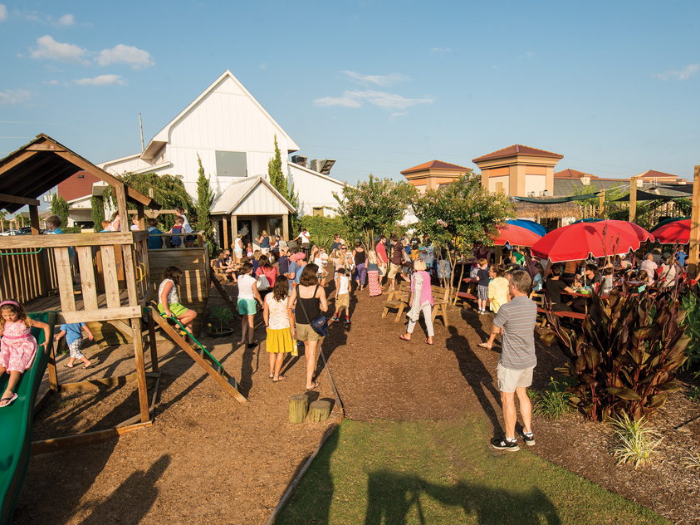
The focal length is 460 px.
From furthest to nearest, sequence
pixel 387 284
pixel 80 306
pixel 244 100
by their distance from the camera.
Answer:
pixel 244 100
pixel 387 284
pixel 80 306

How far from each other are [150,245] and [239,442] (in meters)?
7.66

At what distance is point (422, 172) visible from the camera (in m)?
41.4

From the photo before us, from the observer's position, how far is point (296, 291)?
23.9 feet

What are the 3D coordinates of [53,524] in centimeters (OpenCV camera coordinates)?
(-293, 259, 439)

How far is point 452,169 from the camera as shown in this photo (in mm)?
40963

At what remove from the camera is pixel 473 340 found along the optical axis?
9.96 meters

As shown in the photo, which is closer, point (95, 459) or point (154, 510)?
point (154, 510)

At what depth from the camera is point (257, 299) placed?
31.6 feet

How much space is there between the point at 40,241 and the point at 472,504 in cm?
585

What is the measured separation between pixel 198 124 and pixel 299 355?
19941 mm

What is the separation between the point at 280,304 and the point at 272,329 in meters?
0.46

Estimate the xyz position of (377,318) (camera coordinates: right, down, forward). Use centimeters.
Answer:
(70, 145, 1186)

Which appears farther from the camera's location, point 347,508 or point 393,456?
point 393,456

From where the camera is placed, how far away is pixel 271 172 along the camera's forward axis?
2679 centimetres

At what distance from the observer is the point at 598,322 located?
6111 millimetres

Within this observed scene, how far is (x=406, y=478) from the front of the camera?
16.7 feet

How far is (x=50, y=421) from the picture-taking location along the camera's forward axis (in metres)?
6.62

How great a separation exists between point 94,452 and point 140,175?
19684 mm

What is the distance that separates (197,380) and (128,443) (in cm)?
223

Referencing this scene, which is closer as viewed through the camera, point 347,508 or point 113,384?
point 347,508

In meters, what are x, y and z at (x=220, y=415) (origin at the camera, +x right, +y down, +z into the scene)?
(-1.92, 2.26, 6.67)

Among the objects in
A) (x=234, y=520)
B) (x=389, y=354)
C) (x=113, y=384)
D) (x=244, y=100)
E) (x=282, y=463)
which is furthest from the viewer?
(x=244, y=100)
